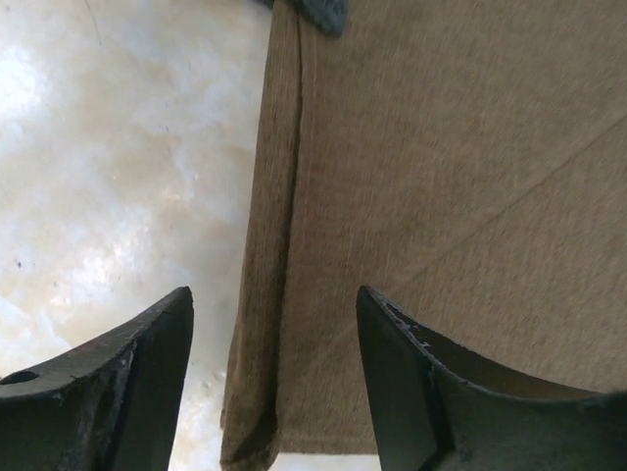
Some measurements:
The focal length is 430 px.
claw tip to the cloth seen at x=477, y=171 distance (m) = 0.114
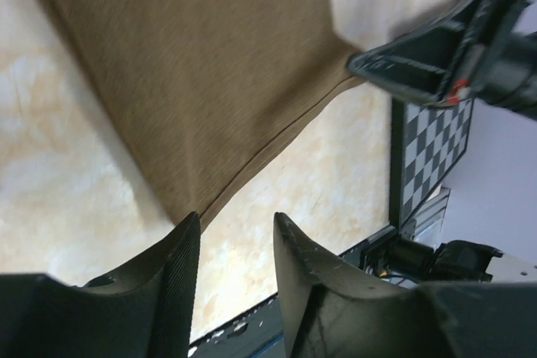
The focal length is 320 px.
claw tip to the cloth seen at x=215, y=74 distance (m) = 0.128
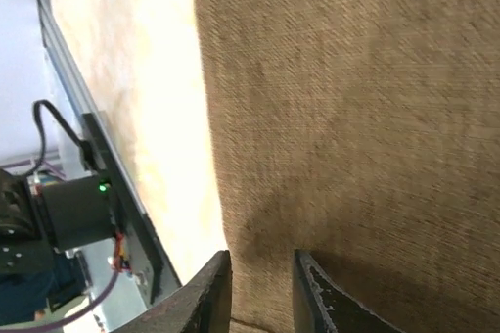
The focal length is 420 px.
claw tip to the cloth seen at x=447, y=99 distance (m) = 0.082
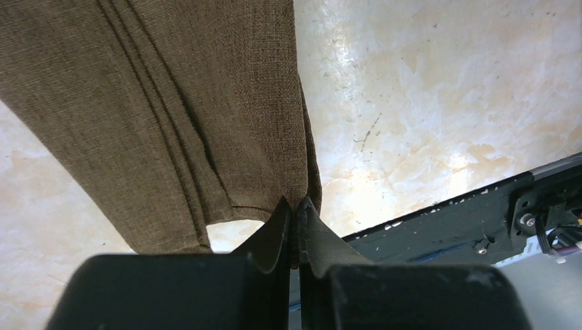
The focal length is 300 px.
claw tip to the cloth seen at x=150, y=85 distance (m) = 0.106
